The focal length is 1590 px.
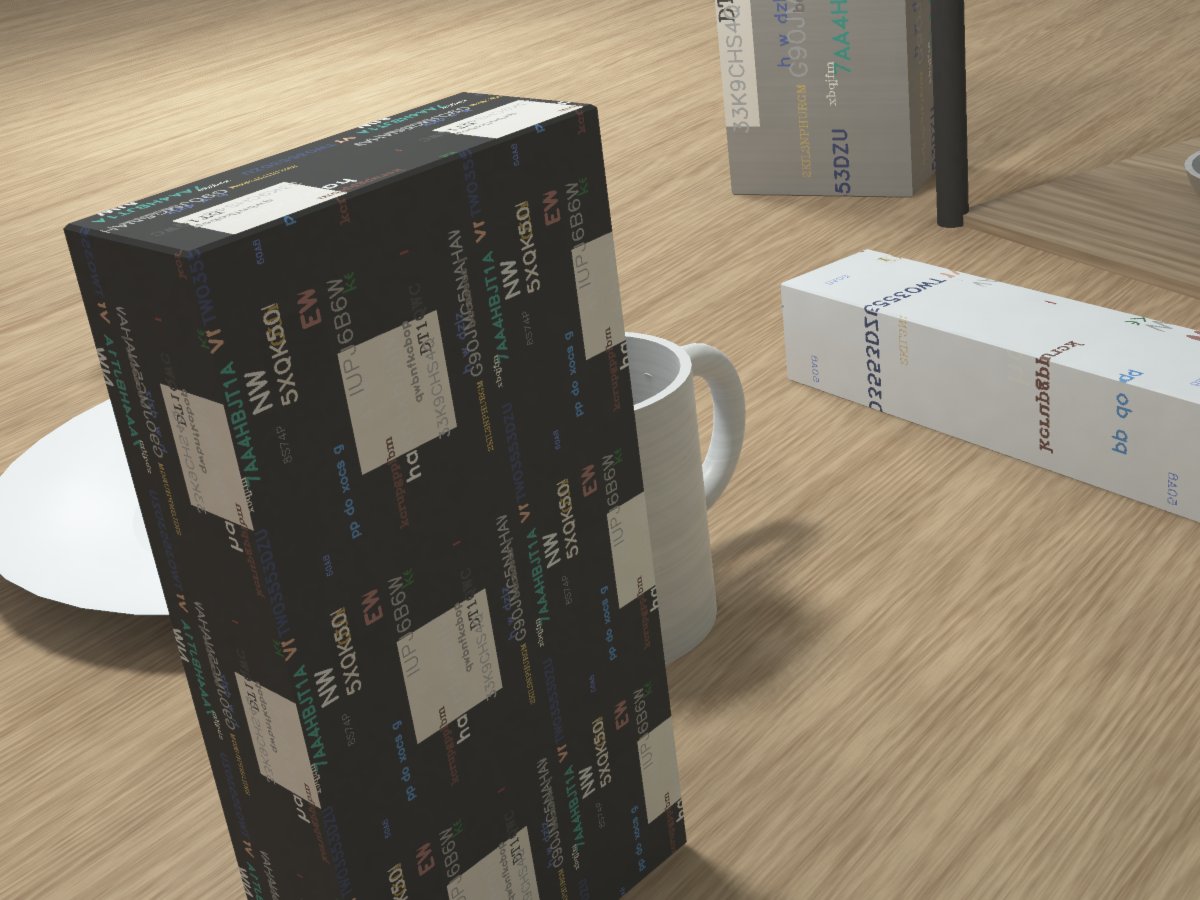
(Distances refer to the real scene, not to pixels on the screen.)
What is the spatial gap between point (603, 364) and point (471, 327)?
0.123 ft

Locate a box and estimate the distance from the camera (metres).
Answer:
(401,504), 0.285 metres

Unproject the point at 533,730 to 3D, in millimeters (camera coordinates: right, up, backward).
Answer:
(-14, -57, -324)

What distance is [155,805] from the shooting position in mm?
414

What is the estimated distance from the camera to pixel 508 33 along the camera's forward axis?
135.9 cm

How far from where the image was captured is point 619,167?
925mm

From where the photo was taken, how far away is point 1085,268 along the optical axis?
68.5 centimetres

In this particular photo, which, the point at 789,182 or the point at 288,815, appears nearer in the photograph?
the point at 288,815

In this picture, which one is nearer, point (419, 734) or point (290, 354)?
point (290, 354)

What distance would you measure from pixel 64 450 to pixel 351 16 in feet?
3.41

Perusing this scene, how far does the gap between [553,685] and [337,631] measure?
2.41 inches

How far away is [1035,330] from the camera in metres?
0.53

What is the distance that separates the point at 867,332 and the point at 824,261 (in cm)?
17.2

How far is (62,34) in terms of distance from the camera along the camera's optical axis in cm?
166.7

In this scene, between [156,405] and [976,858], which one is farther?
[976,858]

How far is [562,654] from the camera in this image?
12.84 inches

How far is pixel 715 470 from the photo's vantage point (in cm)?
49.1

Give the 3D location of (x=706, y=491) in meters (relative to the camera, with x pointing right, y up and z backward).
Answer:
(0.033, -0.013, -0.488)
